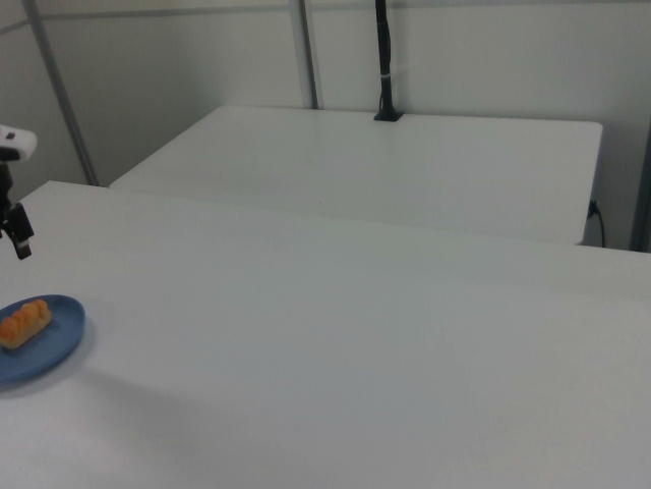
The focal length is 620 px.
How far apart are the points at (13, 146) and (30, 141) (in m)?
0.032
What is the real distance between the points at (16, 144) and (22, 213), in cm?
11.3
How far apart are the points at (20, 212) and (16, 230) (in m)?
0.030
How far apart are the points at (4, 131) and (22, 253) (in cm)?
19.9
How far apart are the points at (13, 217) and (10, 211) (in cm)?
1.1
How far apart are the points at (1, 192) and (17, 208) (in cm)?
3.7
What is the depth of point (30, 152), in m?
0.956
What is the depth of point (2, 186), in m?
0.977
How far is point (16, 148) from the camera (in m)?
0.936
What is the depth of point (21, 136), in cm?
96.4
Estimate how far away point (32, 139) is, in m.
0.970
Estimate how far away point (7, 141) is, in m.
0.940
